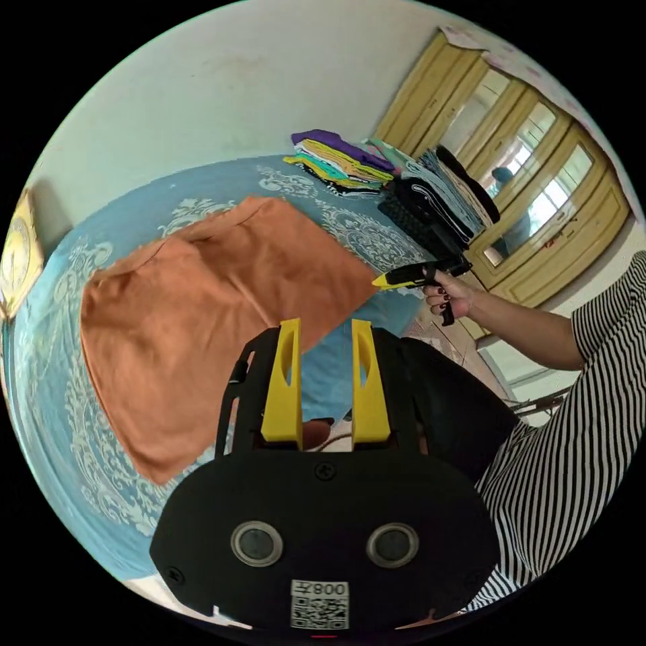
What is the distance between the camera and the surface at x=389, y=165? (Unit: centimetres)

81.8 centimetres

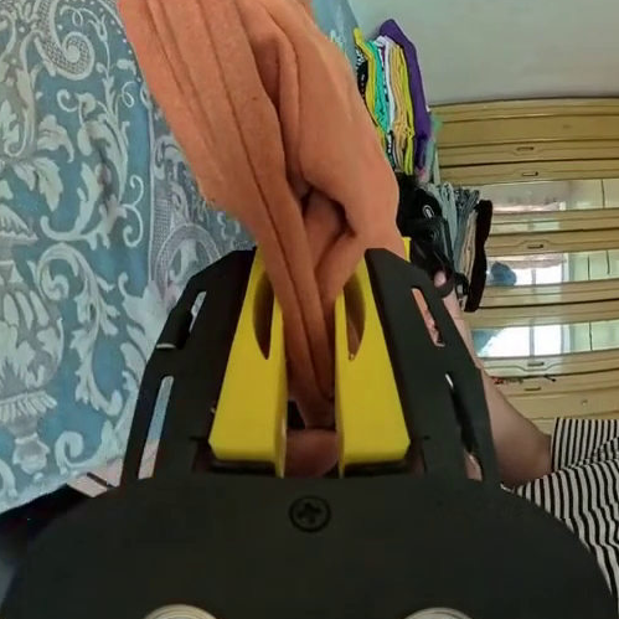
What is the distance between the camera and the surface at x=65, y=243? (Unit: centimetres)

19.5 centimetres

